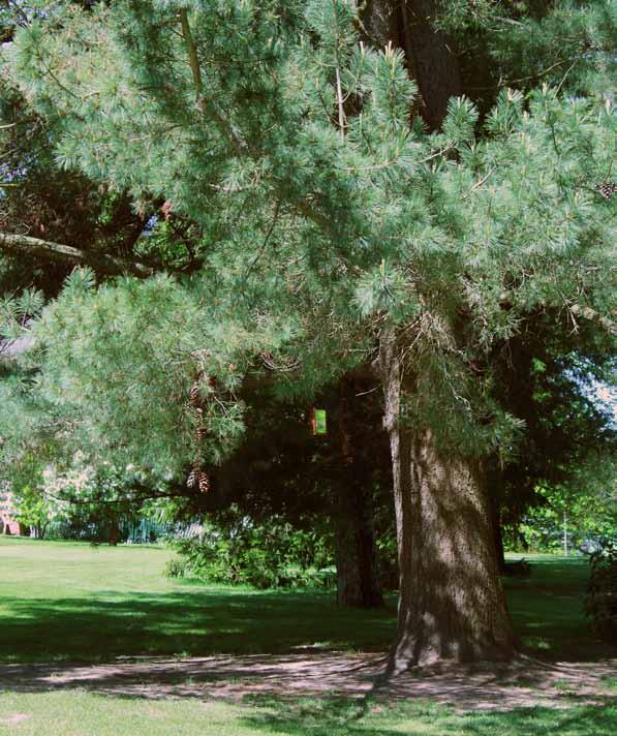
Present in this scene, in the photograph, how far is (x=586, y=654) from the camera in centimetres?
1040

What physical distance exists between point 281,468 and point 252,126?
6.82m

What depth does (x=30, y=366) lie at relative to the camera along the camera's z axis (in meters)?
7.59

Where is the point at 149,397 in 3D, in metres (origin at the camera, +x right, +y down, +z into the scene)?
(-1.07, 0.20, 6.52)

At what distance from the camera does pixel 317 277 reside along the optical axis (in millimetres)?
6027

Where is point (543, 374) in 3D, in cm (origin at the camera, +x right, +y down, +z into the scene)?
(318, 9, 1312)

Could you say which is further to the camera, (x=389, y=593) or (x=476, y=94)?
(x=389, y=593)

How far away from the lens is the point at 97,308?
6.07m

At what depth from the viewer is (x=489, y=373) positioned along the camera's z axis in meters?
8.52

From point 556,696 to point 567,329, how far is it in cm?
370

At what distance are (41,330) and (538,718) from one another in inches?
172

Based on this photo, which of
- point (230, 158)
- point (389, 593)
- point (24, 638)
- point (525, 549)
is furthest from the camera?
point (525, 549)

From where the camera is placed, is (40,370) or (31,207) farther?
(31,207)

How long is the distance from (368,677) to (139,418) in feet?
12.1

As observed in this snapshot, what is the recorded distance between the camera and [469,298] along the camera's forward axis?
6.34 meters

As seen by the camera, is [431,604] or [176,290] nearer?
[176,290]

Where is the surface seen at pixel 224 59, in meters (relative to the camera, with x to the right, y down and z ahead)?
(-0.47, -1.72, 5.39)

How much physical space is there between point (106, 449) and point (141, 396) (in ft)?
2.03

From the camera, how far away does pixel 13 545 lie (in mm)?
28938

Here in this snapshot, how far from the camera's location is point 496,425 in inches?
284

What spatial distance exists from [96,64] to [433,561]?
5.13 metres

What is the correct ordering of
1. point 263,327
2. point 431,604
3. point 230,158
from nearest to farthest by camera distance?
point 230,158, point 263,327, point 431,604

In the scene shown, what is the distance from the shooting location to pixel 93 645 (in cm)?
1134
